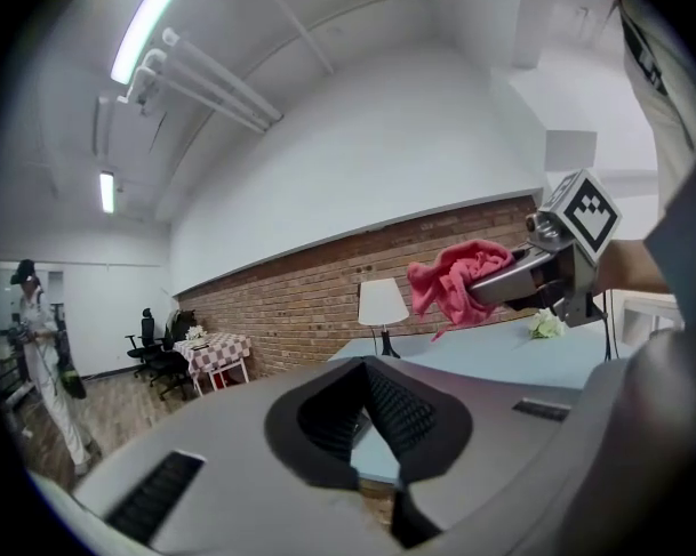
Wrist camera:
<question>Is the surface at [280, 322] further away from the camera than the surface at [215, 332]?</question>
<answer>No.</answer>
<question>how far is the surface at [338, 182] from the surface at [296, 215] in real life
A rough figure will do. Say it as you would aloud.</question>
<answer>Thirty-six centimetres.</answer>
<question>The surface at [414, 248] is how far from the camera? A rough figure will do. Say it as you would aloud.</question>
<answer>Ninety-one centimetres.</answer>
<question>please estimate depth for the surface at [338, 182]
A rough figure will do. Say it as you would aloud.</question>
<answer>Ninety-four centimetres.</answer>
<question>What distance separates the surface at [265, 284] from the camera? A rough figure will do. Say it as you would aloud.</question>
<answer>One hundred forty-three centimetres.</answer>
<question>Find the depth of the surface at [296, 215]. A rough figure will do. Say it as you would aloud.</question>
<answer>One hundred nine centimetres.</answer>
<question>Distance from the surface at [215, 332] to the surface at [414, 248]? A rough figure will do. Say it as you would aloud.</question>
<answer>Two hundred fifty-five centimetres.</answer>
